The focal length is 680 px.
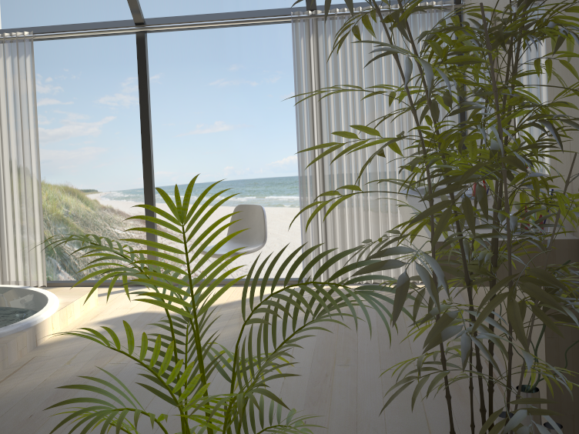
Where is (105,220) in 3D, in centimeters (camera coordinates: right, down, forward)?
(-413, 8, 1516)

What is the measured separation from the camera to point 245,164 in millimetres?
15648

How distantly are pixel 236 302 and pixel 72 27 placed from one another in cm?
257

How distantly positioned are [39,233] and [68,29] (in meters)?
1.68

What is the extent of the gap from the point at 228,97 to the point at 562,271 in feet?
46.8

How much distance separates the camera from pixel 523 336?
48.1 inches

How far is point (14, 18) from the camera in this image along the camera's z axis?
1374 centimetres

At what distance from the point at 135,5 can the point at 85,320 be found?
240 centimetres

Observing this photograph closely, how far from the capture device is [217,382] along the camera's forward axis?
11.3 ft

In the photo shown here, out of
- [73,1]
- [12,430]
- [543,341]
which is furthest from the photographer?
[73,1]

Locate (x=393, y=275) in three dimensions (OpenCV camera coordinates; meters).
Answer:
(0.78, 0.43, 5.27)

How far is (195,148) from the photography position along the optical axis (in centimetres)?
1552

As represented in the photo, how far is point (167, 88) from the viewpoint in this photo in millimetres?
15226

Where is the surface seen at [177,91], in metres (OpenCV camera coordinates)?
(-2.56, -2.85, 15.28)

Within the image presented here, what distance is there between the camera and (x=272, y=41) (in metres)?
15.3

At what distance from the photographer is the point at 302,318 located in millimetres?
4483

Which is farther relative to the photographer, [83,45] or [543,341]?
[83,45]

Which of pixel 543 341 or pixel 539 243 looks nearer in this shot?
pixel 539 243

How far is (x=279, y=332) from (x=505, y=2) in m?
2.28

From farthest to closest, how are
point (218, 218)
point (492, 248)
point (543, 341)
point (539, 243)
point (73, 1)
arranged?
point (218, 218) > point (73, 1) > point (543, 341) > point (492, 248) > point (539, 243)

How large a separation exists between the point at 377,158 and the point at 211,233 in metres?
11.0

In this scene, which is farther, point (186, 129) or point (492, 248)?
point (186, 129)

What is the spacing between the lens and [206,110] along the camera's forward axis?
15427mm
